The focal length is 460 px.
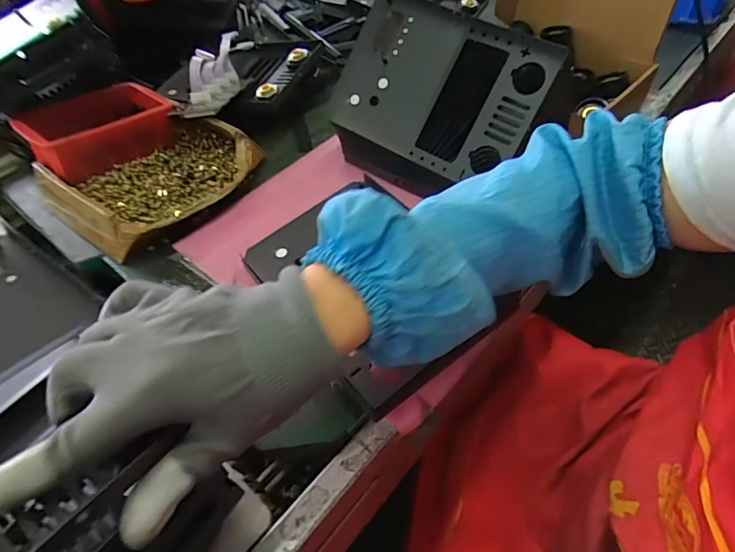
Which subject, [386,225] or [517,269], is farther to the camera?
[517,269]

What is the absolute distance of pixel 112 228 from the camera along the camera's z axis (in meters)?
0.46

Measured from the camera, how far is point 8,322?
422 millimetres

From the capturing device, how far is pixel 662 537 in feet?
0.97

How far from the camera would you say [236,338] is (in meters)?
0.21

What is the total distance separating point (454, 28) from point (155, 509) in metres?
0.47

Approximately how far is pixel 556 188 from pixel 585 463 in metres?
0.31

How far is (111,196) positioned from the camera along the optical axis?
0.50 m

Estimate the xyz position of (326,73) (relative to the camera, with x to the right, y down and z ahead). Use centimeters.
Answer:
(-5.8, -28.9, 65.5)

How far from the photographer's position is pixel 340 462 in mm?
334

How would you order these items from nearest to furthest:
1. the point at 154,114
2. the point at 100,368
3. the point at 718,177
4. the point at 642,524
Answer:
the point at 100,368 < the point at 718,177 < the point at 642,524 < the point at 154,114

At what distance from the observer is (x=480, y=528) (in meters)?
0.52

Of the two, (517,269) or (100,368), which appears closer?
(100,368)

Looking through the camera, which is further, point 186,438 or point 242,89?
point 242,89

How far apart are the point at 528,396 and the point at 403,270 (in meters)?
0.39

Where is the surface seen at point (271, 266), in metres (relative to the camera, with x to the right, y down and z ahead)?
(-0.091, -0.009, 0.441)

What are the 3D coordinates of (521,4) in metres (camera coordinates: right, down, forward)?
(0.207, -0.364, 0.607)

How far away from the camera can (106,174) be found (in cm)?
52.5

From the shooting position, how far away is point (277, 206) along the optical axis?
1.694 ft

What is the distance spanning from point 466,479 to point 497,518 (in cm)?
5.4

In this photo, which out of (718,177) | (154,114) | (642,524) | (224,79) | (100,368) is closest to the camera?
(100,368)

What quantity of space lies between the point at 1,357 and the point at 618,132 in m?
0.51

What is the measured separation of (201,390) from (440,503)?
45.4cm
